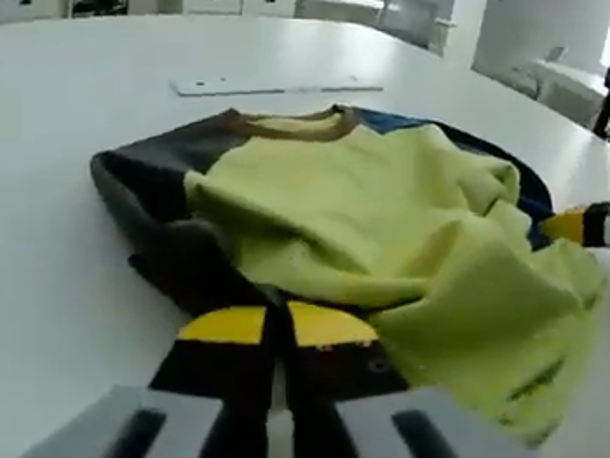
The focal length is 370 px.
**Question:** In this picture, how far from the camera is the thin white strip located at (277, 84)?
(a) 13 cm
(b) 20 cm
(c) 30 cm
(d) 44 cm
**Answer:** d

**Question:** I wonder if point (23, 202) is further away from the camera than point (358, 155).
(a) No
(b) Yes
**Answer:** a

**Question:** Can you tell me whether point (307, 366) or point (32, 185) is closer to the camera?
(a) point (32, 185)
(b) point (307, 366)
**Answer:** b

**Question:** How far from point (358, 155) is the thin white strip located at (277, 84)?
(a) 9 cm
(b) 13 cm
(c) 20 cm
(d) 32 cm
**Answer:** c

**Question:** Which of point (523, 87) and point (316, 63) is the camera farther from?
(a) point (316, 63)
(b) point (523, 87)
**Answer:** b

